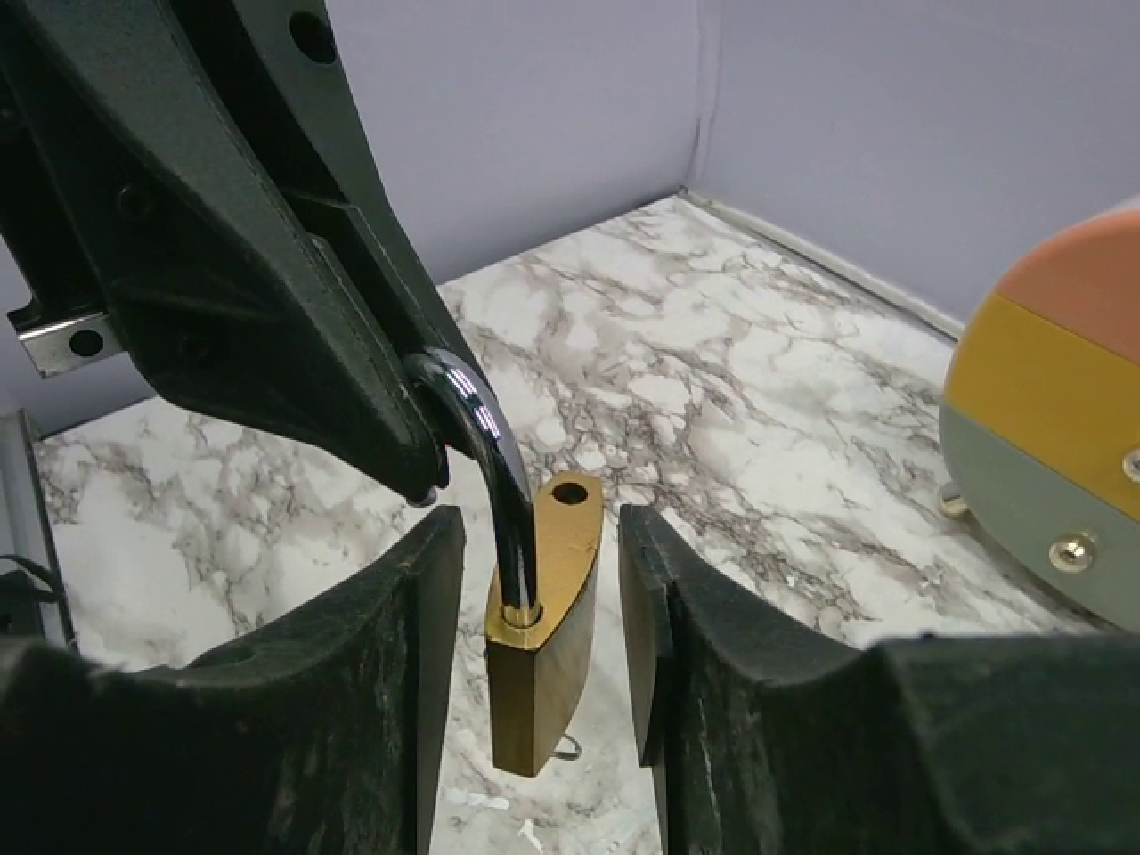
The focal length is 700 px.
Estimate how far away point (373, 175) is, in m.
0.123
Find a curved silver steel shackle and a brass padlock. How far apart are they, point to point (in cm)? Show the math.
Curved silver steel shackle: at (437, 369), depth: about 11.1 cm
Brass padlock: at (540, 613), depth: about 12.1 cm
Offset across the image: about 4.4 cm
Depth offset = 12.1 - 11.1 = 1.0 cm
Distance = sqrt(offset across the image^2 + depth offset^2) = sqrt(4.4^2 + 1.0^2) = 4.5 cm
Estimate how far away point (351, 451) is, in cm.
12.3
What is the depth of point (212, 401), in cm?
14.1
